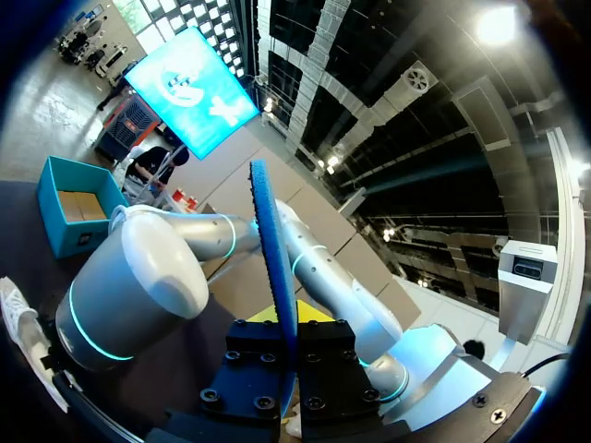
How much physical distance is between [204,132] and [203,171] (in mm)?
1065

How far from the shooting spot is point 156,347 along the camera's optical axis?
1.267 feet

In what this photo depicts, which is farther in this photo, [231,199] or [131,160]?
[231,199]

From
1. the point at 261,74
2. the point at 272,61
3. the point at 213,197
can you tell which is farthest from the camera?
the point at 261,74

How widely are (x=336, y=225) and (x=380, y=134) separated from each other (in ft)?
15.05

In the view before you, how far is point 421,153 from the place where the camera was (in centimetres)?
430.1

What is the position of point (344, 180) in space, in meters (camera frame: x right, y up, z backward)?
(2.310, 2.061, -8.457)

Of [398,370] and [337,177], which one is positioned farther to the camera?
[337,177]

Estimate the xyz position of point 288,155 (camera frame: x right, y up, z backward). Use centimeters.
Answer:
(-24.1, 329.5, -871.7)

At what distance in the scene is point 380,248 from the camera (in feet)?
27.55

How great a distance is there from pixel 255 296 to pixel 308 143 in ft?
25.03

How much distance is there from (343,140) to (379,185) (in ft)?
6.70

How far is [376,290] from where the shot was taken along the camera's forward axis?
2048 millimetres

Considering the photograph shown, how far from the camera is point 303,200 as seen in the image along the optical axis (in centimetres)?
216.6

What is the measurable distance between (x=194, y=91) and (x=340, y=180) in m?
8.23

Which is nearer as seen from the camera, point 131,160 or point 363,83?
point 131,160

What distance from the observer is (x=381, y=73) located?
3.18m

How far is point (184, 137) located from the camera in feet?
3.99

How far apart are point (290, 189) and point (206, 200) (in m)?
1.03

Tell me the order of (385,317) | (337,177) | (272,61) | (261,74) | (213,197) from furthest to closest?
(337,177) > (261,74) > (272,61) > (213,197) > (385,317)

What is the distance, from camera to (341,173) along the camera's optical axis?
27.228 feet

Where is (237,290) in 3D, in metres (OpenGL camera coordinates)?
(-0.635, -0.729, -2.072)

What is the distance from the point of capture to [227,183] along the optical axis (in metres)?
2.24
